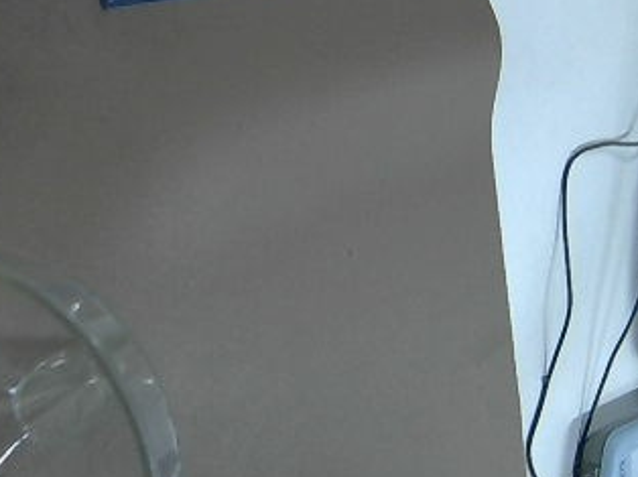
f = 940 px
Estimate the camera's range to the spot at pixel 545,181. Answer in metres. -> It's about 0.734 metres away.
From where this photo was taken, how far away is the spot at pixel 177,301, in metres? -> Estimated at 0.339 metres.
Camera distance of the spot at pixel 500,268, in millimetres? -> Approximately 493 millimetres.
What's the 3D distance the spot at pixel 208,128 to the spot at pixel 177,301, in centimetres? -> 6.5 centimetres or so.
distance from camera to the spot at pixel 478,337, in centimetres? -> About 48.1 centimetres from the camera.
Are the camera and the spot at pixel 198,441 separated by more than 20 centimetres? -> Yes
